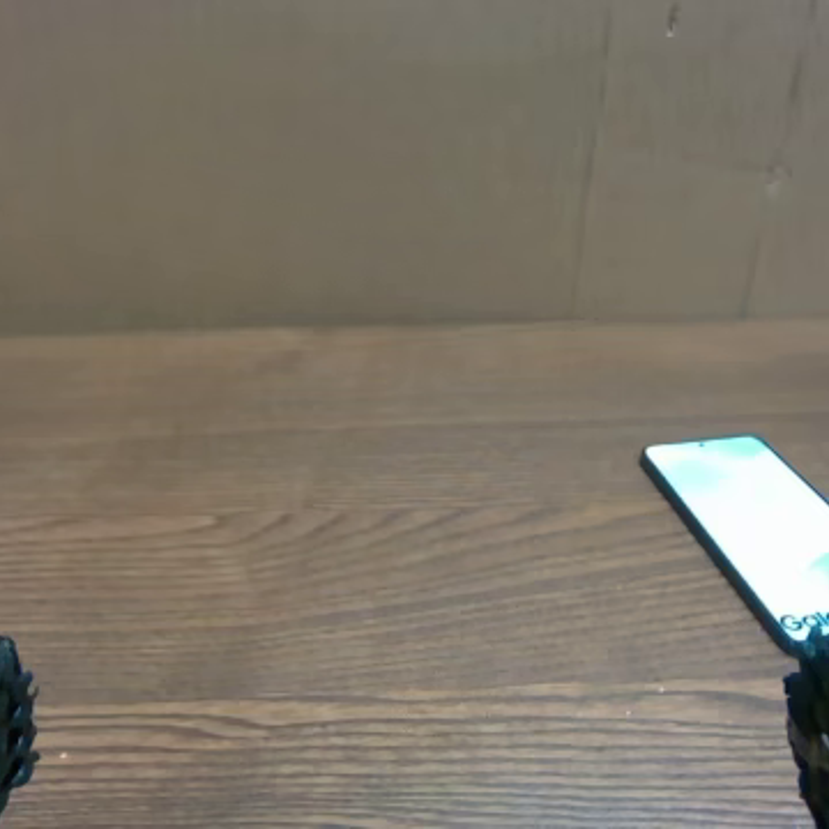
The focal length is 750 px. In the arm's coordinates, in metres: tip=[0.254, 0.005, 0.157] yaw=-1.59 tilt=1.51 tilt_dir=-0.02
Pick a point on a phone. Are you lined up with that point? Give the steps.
Phone: pixel (814, 579)
Spot straight below the gripper: below the picture
Offset right in the picture ≈ 0.195 m
Offset up in the picture ≈ 0.193 m
Picture right, in the arm's axes = (cos(yaw), sin(yaw)) = (cos(-1.59), sin(-1.59)) = (-0.019, -1.000)
Picture up, in the arm's axes = (-sin(yaw), cos(yaw)) = (1.000, -0.019)
Move = offset right × picture right + offset up × picture up = 0.195 × (-0.019, -1.000) + 0.193 × (1.000, -0.019) = (0.189, -0.199) m
Target = tip + move = (0.254, 0.005) + (0.189, -0.199) = (0.443, -0.194) m
Length of the move = √(0.189² + (-0.199)²) = 0.274 m
Lined up (within 0.02 m)? 0.274 ≥ 0.02, so no
